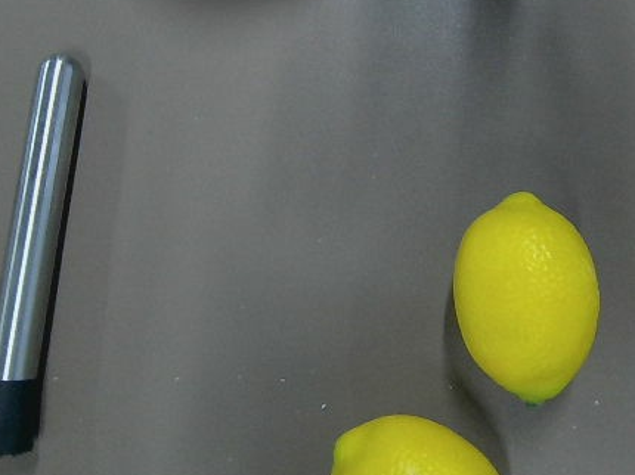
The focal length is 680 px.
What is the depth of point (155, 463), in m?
0.347
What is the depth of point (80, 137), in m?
0.385
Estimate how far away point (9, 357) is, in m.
0.341
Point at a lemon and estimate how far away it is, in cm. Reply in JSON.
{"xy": [526, 294], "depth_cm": 28.8}
